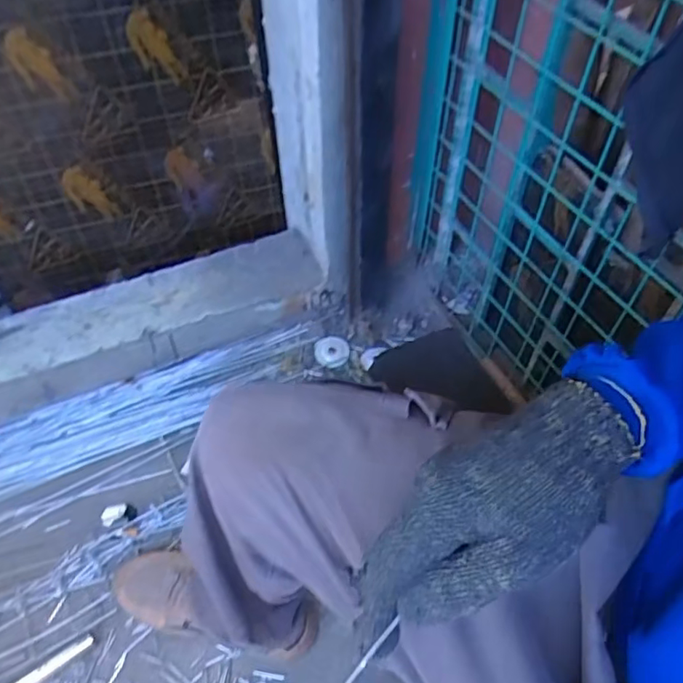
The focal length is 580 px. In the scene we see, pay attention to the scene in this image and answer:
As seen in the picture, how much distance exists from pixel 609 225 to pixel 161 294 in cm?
72.3

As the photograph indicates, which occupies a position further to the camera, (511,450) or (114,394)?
(114,394)

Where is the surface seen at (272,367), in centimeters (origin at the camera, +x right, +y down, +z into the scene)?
(-12.5, 5.2, 105.0)

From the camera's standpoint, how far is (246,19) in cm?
94.8

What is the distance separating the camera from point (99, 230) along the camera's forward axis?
3.517ft

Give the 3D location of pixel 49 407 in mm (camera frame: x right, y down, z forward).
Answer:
(-503, 118, 985)

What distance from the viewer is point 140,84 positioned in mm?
951

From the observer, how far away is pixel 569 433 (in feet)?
0.899

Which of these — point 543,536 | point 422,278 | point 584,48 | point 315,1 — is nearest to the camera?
point 543,536

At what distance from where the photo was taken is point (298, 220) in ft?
3.605

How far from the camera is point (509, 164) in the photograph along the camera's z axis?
0.803 metres

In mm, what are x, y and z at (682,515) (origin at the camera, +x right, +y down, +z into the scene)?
(224, 115, 367)

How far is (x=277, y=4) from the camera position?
833 mm

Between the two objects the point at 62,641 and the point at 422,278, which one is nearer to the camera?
the point at 62,641

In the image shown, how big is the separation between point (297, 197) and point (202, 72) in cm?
24.0

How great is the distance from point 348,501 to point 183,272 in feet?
2.566

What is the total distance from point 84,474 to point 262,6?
2.499ft

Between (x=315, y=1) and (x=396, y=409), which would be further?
(x=315, y=1)

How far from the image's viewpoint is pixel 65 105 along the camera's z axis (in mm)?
934

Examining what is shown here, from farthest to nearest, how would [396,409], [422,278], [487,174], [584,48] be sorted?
[422,278] → [487,174] → [584,48] → [396,409]

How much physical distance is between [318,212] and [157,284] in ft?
1.064

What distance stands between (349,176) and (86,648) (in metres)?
0.750

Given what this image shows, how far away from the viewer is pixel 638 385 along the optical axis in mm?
282
